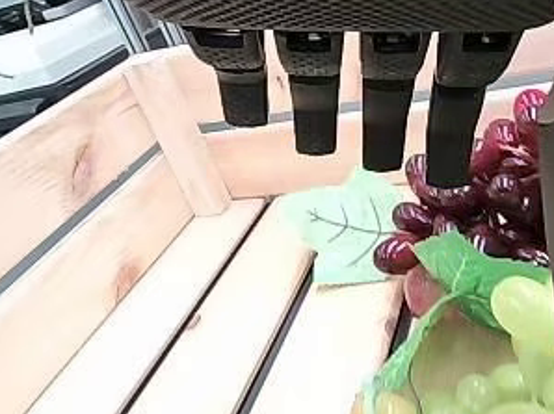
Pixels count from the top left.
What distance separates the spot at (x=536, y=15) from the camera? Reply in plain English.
The distance from the camera to the spot at (x=536, y=15) is 70 mm.

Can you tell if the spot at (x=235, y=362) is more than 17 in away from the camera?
no

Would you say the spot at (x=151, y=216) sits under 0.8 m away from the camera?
yes

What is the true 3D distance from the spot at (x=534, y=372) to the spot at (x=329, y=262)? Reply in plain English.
The 3D distance between the spot at (x=534, y=372) and the spot at (x=329, y=262) comes to 151 mm.

